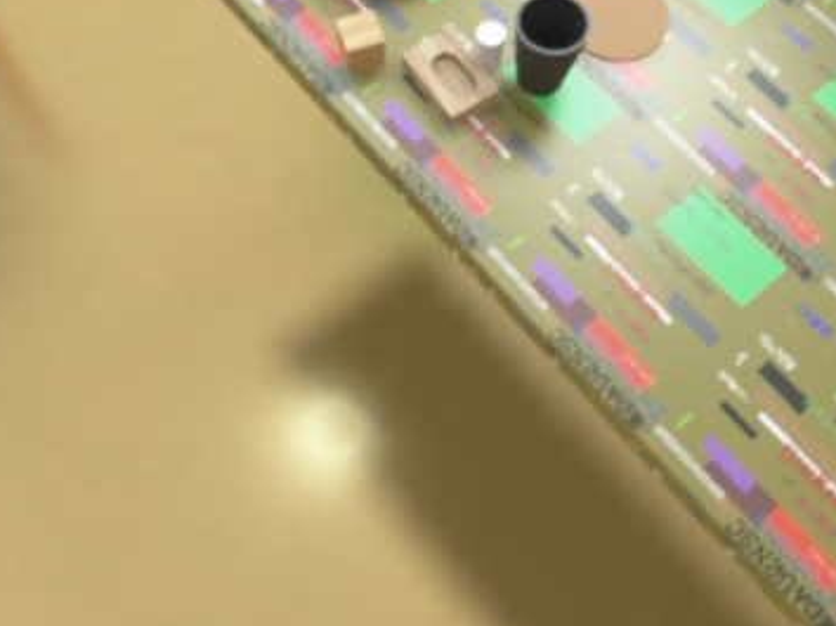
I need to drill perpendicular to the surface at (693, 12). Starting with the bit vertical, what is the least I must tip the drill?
roughly 0°
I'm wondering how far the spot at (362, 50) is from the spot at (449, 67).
roughly 7.7 centimeters
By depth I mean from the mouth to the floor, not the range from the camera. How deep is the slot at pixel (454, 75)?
roughly 1.0 centimeters
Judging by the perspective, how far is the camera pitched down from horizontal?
roughly 70°
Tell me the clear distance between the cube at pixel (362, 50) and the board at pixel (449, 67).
roughly 1.3 centimeters
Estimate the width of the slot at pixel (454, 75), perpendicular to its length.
roughly 2.4 centimeters
